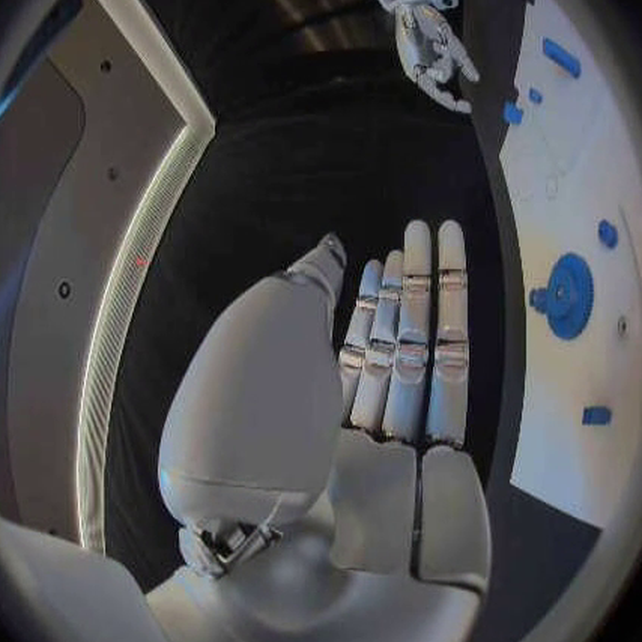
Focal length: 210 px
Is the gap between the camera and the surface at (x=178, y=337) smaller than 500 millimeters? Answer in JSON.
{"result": false}

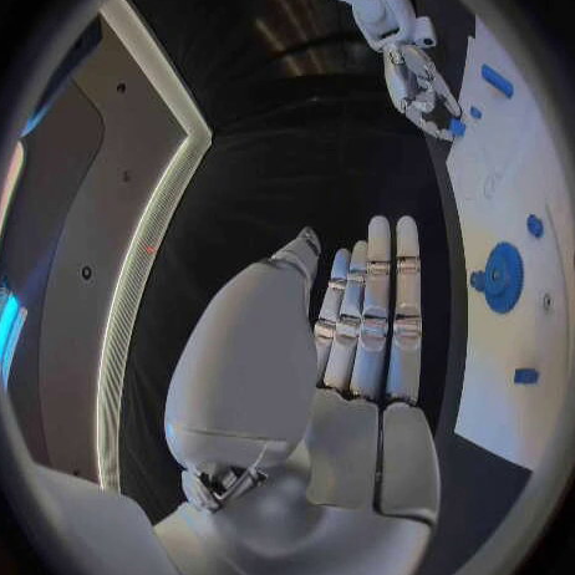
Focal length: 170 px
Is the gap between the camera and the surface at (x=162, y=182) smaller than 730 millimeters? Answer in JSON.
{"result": false}

